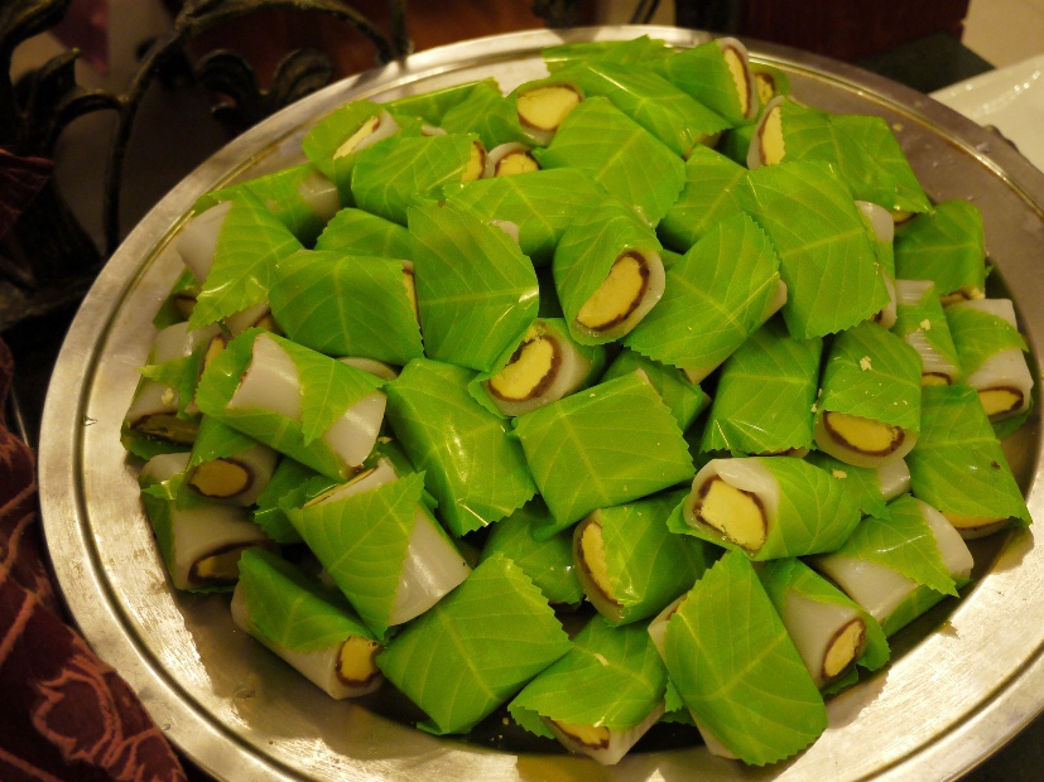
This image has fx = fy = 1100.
Measure the banana leaf wrapper at (742, 667) for me, longest side.
A: 2 in
B: 4 in
C: 3 in
D: 1 in
-> C
Find the true width of the pile of leaf-wrapped rolls.
A: 5 in
B: 14 in
C: 3 in
D: 8 in
-> B
Determine whether the white rice cake roll at (422, 554) is wider than 3 in.
A: No
B: Yes
-> A
Can the hand, opened 0.84 in, get around the banana leaf wrapper at (742, 667)?
A: No
B: Yes
-> A
